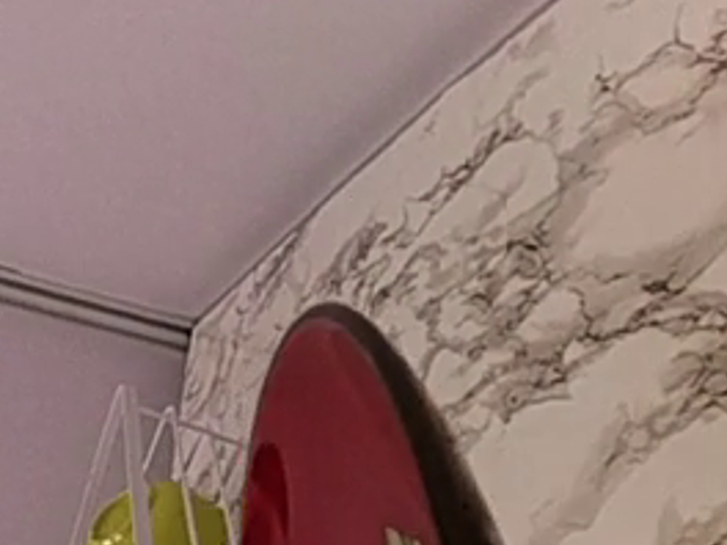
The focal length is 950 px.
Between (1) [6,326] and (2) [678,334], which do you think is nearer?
(2) [678,334]

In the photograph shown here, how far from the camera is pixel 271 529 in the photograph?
185 millimetres

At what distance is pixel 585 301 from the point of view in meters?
0.389

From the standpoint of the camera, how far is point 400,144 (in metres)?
0.614

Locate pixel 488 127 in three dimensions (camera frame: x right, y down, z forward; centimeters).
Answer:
(6.7, -7.9, 51.1)

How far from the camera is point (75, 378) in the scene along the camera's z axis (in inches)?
38.82

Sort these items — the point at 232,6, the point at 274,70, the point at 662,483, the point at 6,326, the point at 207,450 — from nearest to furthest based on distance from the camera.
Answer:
the point at 662,483 → the point at 232,6 → the point at 274,70 → the point at 207,450 → the point at 6,326

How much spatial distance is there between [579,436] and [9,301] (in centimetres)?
76.3

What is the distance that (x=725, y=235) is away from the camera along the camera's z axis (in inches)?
12.74

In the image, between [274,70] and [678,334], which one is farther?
[274,70]

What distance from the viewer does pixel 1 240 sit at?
0.902 meters

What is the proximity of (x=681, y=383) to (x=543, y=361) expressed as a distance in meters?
0.088

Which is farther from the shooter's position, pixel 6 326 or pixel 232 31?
pixel 6 326

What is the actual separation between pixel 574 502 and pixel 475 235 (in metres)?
0.175

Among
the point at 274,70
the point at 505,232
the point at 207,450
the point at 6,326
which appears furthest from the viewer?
the point at 6,326

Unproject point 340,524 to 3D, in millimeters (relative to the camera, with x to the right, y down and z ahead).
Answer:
(-5, 45, 167)

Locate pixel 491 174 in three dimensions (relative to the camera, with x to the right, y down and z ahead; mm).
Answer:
(66, -51, 493)

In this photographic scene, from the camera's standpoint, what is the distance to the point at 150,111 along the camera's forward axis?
2.204 feet

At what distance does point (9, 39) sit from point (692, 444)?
1.686ft

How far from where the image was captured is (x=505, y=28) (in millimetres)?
527

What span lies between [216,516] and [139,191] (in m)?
0.289

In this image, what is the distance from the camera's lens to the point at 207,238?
0.850 m

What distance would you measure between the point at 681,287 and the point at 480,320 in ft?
0.461
